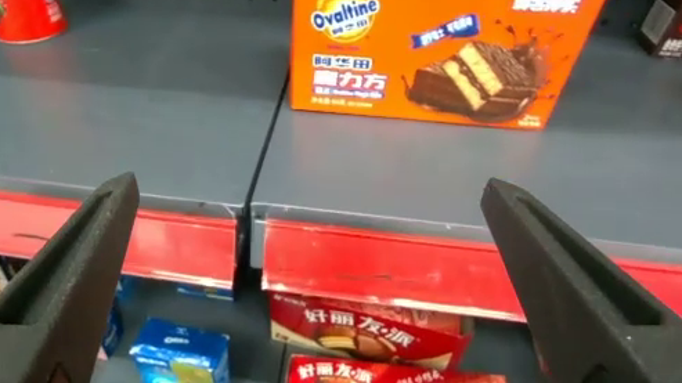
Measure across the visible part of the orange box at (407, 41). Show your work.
Actual span: about 17.8 cm
Edges: (292, 41), (584, 41)
Apparent span = 584 - 292 = 292 px
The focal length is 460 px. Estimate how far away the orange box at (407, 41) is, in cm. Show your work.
Distance = focal length * actual span / apparent span = 460 * 17.8 / 292 = 28.0 cm
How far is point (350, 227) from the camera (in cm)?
25.7
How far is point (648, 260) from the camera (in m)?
0.242
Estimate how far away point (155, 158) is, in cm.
29.3
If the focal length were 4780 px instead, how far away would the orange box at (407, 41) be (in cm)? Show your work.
Distance = focal length * actual span / apparent span = 4780 * 17.8 / 292 = 291.4 cm
